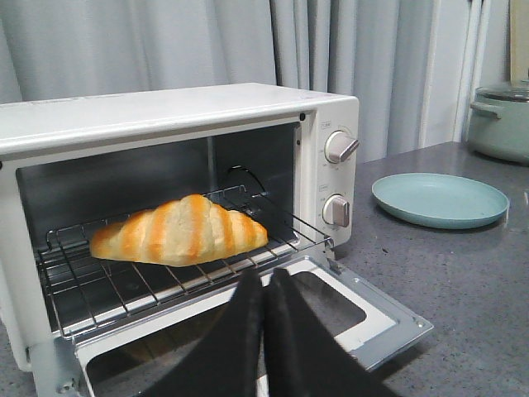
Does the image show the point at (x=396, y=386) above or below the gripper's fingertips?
In the image, the point at (x=396, y=386) is below the gripper's fingertips.

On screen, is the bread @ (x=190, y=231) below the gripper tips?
No.

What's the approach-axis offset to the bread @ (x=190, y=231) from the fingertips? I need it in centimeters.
21.9 centimeters forward.

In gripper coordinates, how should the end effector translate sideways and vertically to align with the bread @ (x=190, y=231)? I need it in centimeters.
Move 6.1 centimeters left and 9.1 centimeters down.

